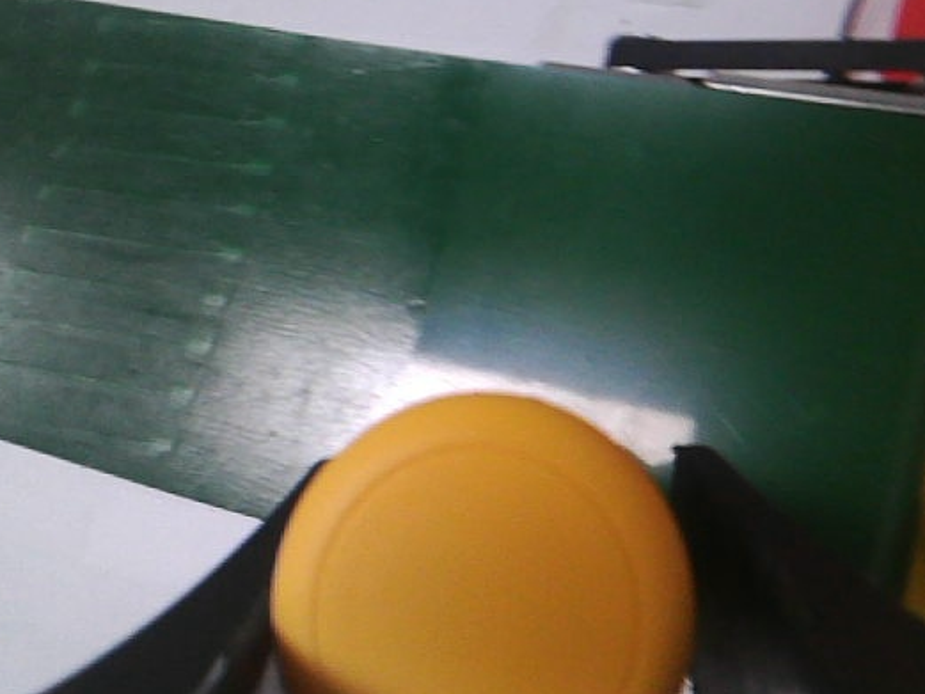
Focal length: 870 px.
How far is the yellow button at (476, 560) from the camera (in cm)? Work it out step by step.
True size ≈ 3.9 cm
Edges: (277, 560), (687, 560)
Apparent size = 687 - 277 = 410 px
Distance from the camera = focal length * true size / apparent size = 870 * 3.9 / 410 = 8.3 cm
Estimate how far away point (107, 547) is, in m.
0.337
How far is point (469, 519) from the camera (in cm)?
8.1
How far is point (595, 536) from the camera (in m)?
0.081
